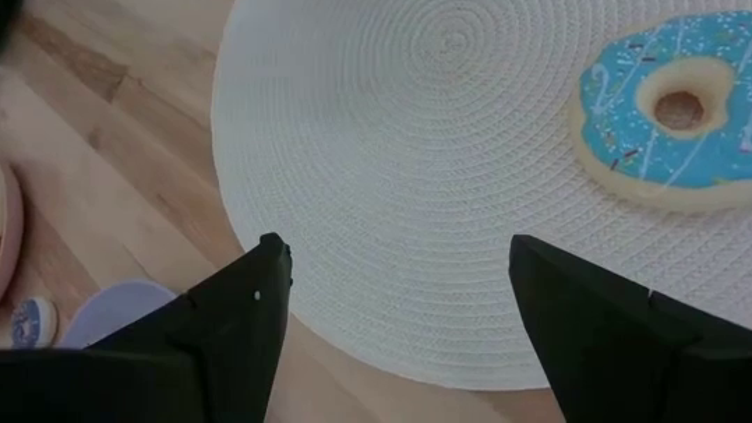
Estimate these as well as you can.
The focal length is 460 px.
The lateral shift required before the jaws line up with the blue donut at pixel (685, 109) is 13 centimeters to the right.
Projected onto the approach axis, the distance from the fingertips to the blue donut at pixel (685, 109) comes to 9 centimeters.
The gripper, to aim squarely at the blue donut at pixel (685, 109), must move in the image up.
